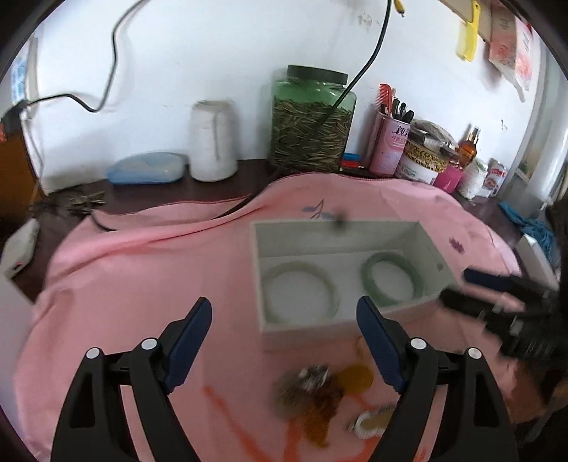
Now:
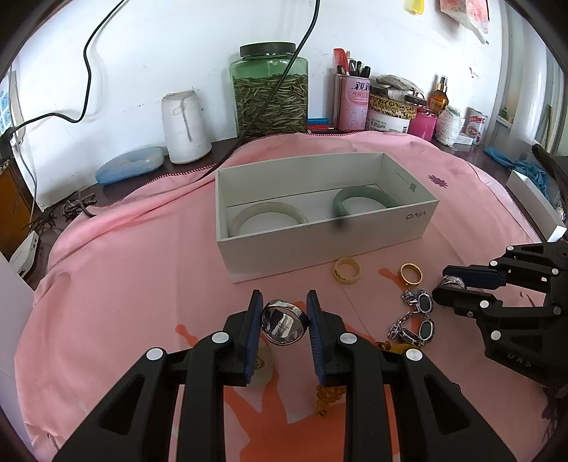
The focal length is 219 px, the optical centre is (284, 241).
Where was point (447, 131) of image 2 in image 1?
[470, 185]
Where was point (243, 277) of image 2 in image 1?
[275, 348]
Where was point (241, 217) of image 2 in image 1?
[271, 273]
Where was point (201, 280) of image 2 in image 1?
[227, 340]
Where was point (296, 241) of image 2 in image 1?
[334, 327]
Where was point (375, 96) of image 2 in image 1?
[412, 142]
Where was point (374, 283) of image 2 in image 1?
hidden
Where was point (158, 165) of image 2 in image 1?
[177, 178]
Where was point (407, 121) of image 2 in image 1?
[436, 173]
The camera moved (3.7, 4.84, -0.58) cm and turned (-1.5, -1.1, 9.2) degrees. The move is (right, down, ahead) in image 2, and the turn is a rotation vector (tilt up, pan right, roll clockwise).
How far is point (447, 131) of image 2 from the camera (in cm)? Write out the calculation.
Same point in image 1: (470, 185)
Lens distortion: too large to triangulate
Depth ≈ 36.6 cm
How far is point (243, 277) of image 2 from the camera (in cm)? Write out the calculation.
Same point in image 1: (275, 348)
Lens distortion: too large to triangulate
Depth ≈ 15.8 cm
